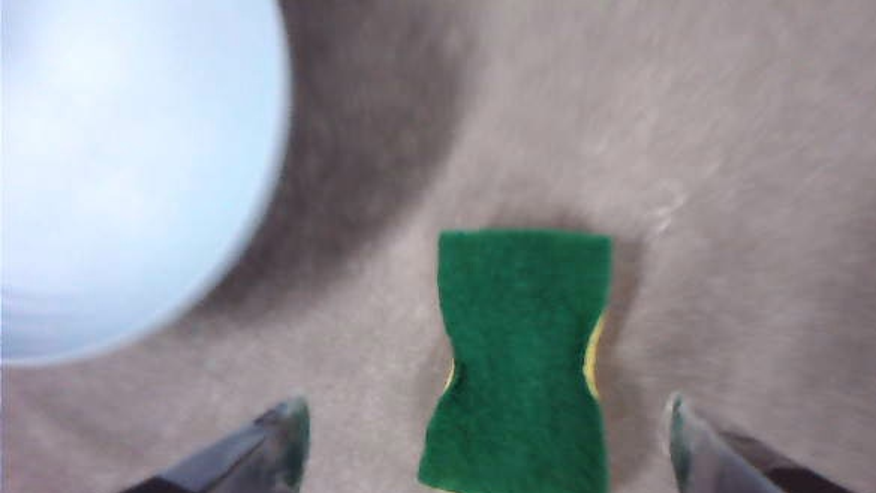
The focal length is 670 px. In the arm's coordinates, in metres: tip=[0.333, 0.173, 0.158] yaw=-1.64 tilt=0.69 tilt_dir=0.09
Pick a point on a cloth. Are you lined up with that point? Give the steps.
Cloth: at (521, 367)
Going straight down, the gripper lands at: (527, 452)
Error right in the picture ≈ -0.002 m
Error up in the picture ≈ 0.030 m
Picture right, in the arm's axes = (cos(yaw), sin(yaw)) = (cos(-1.64), sin(-1.64)) = (-0.069, -0.998)
Picture up, in the arm's axes = (-sin(yaw), cos(yaw)) = (0.998, -0.069)
Move = error right × picture right + error up × picture up = -0.002 × (-0.069, -0.998) + 0.030 × (0.998, -0.069) = (0.030, 0.000) m
New position = tip + move = (0.333, 0.173) + (0.030, 0.000) = (0.363, 0.173) m
Distance to move = √(0.030² + 0.000²) = 0.030 m
Lined up (within 0.02 m)? 0.030 ≥ 0.02, so no
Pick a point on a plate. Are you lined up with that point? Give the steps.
Plate: at (119, 123)
Going straight down, the gripper lands at: (527, 452)
Error right in the picture ≈ -0.180 m
Error up in the picture ≈ 0.141 m
Picture right, in the arm's axes = (cos(yaw), sin(yaw)) = (cos(-1.64), sin(-1.64)) = (-0.069, -0.998)
Picture up, in the arm's axes = (-sin(yaw), cos(yaw)) = (0.998, -0.069)
Move = error right × picture right + error up × picture up = -0.180 × (-0.069, -0.998) + 0.141 × (0.998, -0.069) = (0.153, 0.170) m
New position = tip + move = (0.333, 0.173) + (0.153, 0.170) = (0.486, 0.343) m
Distance to move = √(0.153² + 0.170²) = 0.229 m
Lined up (within 0.02 m)? 0.229 ≥ 0.02, so no
